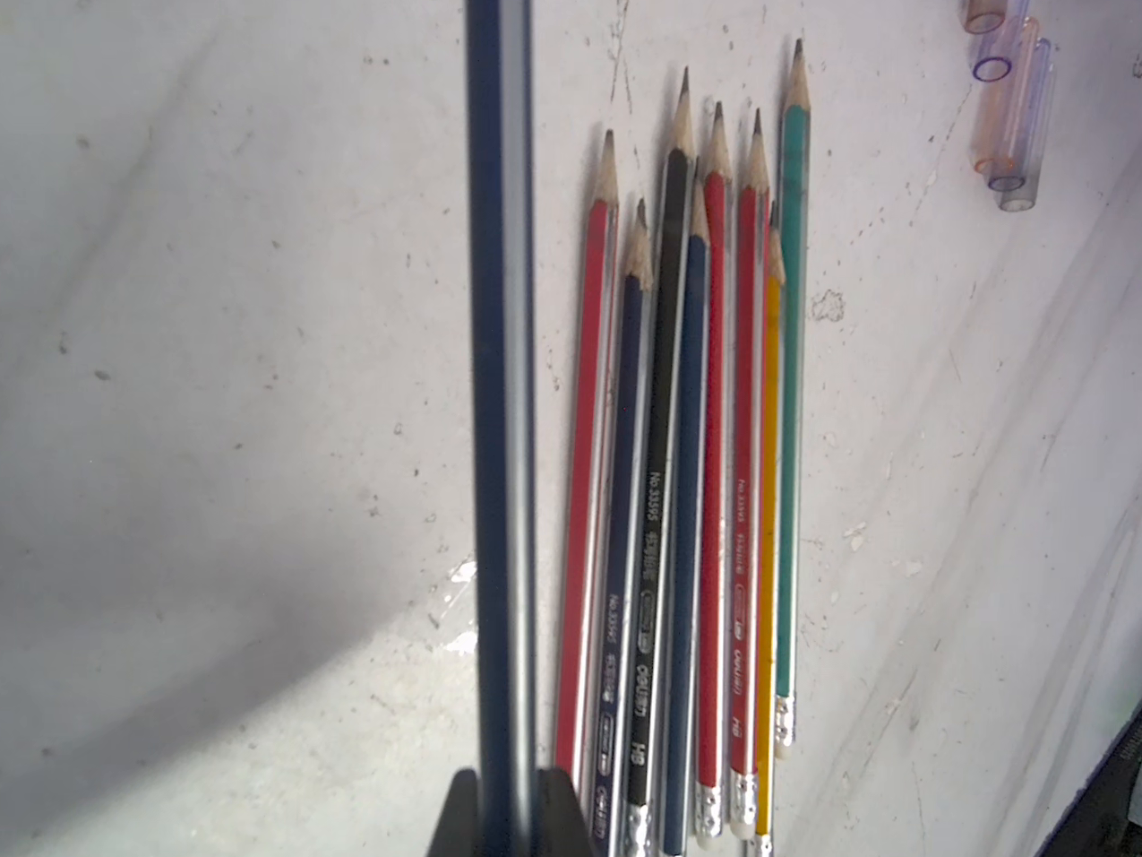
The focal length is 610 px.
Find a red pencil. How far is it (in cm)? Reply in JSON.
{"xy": [713, 547], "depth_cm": 16.2}
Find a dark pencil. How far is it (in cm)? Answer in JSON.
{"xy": [677, 173], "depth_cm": 14.3}
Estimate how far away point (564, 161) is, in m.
0.134
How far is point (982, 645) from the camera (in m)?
0.244
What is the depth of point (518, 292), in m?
0.062
